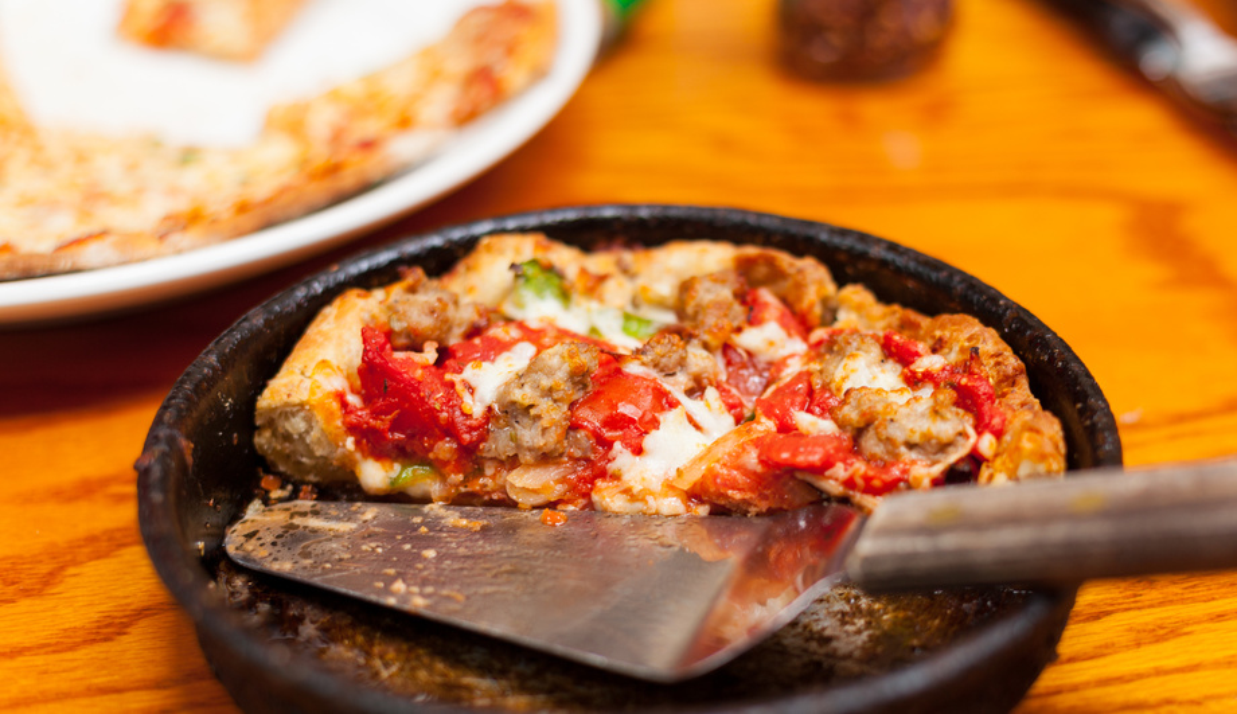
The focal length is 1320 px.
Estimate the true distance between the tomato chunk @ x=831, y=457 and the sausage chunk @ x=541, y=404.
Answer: about 5.8 cm
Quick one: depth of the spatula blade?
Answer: about 24.4 cm
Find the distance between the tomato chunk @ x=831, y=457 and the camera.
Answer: about 25.1 cm
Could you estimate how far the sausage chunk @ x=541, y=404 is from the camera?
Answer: about 26.2 cm
